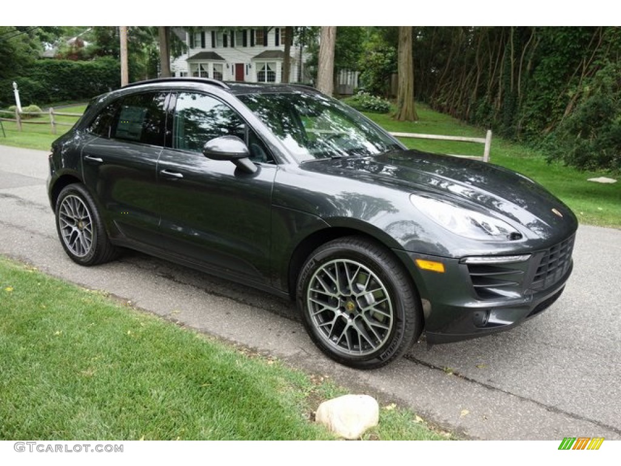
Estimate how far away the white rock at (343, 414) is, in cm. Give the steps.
Endpoints: (315, 416), (379, 416)
Actual span ≈ 32.3 cm
Apparent span = 379 - 315 = 64 px
Focal length ≈ 520 px
Depth = focal length × actual span / apparent span = 520 × 32.3 / 64 = 262.4 cm
